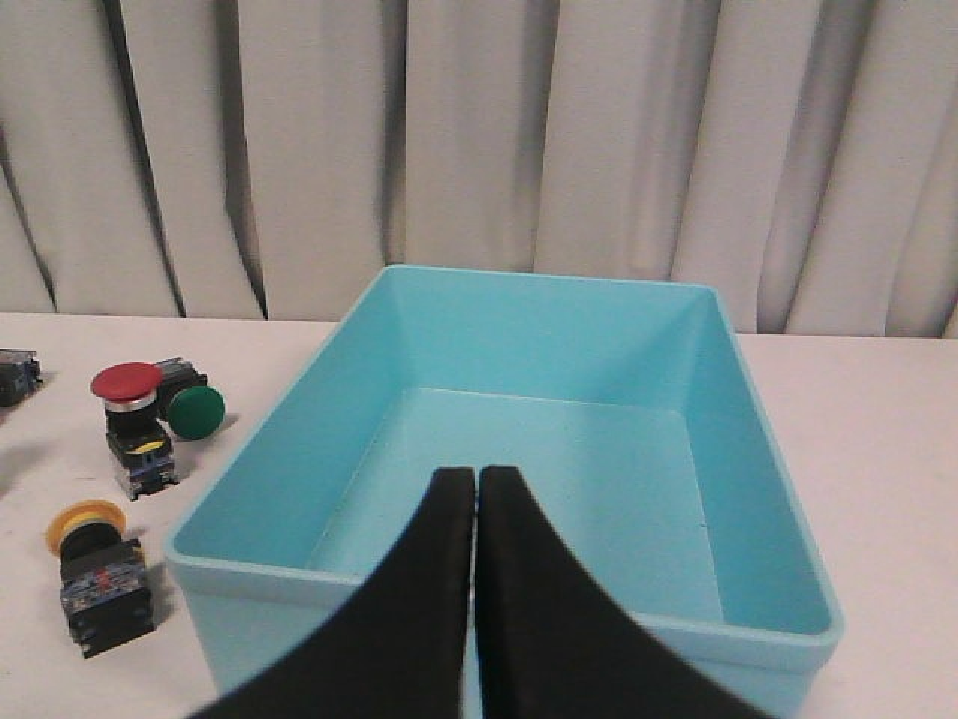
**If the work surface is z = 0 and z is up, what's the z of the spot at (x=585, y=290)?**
around 98 mm

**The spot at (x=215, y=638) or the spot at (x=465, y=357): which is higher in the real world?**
the spot at (x=215, y=638)

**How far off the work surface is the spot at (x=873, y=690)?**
around 0 mm

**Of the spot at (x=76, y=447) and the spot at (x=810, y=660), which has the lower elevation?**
the spot at (x=76, y=447)

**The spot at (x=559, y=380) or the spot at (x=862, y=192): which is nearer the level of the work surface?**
the spot at (x=559, y=380)

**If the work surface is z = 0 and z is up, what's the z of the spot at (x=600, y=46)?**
around 248 mm

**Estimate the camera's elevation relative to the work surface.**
around 290 mm

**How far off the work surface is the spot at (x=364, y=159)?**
around 158 mm

